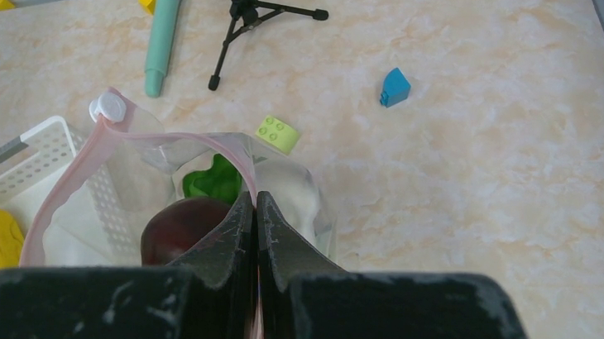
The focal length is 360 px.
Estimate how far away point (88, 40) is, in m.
0.609
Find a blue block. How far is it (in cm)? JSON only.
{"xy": [395, 84], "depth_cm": 43.1}
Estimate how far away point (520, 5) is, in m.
0.467
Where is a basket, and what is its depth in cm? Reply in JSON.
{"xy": [40, 152], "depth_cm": 48.5}
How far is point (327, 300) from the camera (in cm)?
3.2
